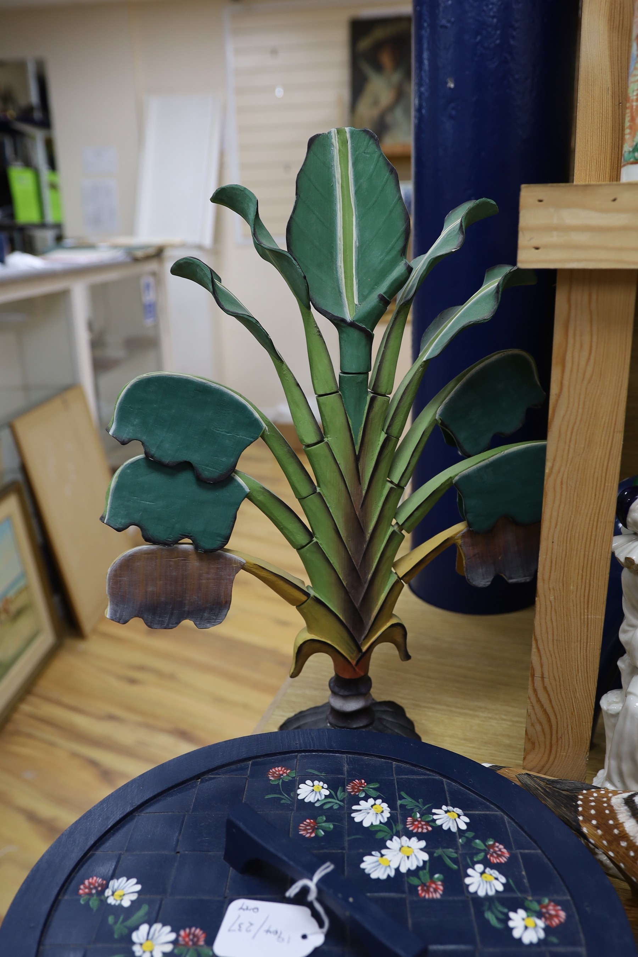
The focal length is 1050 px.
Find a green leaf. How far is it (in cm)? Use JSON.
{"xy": [350, 229], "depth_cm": 118.1}
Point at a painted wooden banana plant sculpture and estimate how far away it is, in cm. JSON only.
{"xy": [342, 444], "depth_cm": 121.6}
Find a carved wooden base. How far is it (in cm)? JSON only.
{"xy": [378, 722], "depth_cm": 131.5}
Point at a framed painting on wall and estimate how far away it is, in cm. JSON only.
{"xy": [382, 80], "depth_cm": 398.0}
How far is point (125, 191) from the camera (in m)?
4.520
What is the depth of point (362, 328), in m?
1.179
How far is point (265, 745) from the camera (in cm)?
116.9
